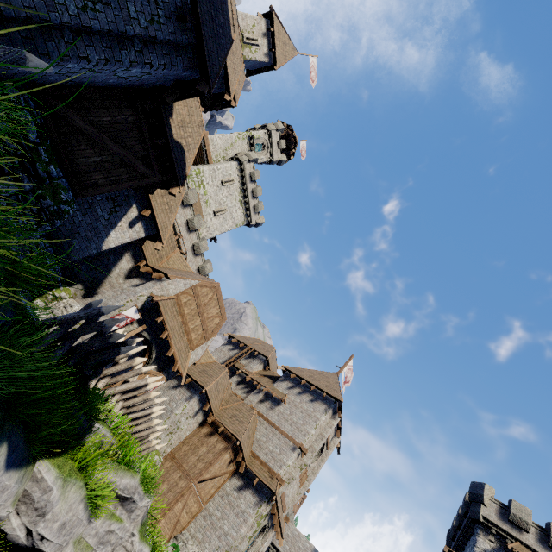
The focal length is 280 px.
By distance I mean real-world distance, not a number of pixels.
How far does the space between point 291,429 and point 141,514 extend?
16663 mm

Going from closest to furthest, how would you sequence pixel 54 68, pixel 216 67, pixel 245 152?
pixel 54 68 → pixel 216 67 → pixel 245 152

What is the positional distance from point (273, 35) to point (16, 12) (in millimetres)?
24557

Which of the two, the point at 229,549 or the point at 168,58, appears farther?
the point at 229,549

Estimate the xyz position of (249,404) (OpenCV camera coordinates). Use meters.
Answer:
(-2.32, 11.37, 24.33)

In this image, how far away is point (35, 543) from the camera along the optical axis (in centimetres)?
553

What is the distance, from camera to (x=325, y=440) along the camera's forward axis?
2367 cm

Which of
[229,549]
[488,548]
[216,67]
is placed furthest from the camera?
[488,548]

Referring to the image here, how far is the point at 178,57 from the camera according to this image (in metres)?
7.57

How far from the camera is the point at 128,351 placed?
8.02 meters

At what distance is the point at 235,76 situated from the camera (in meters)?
16.1

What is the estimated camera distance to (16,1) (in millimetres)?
5078

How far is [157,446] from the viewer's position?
12578 millimetres

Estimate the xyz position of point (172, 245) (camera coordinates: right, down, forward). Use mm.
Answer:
(-7486, -2224, 20047)

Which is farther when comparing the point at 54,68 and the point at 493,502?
the point at 493,502

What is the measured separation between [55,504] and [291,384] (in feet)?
76.6

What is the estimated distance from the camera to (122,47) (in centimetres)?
657

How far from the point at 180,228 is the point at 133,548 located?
90.6 ft

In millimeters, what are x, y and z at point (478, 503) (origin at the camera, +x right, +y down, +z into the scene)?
(17931, 20148, 24469)

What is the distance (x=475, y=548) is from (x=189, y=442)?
24.7 m

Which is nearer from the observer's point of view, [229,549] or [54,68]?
[54,68]

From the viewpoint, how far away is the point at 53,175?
26.3 ft

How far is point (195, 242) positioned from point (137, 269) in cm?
1635
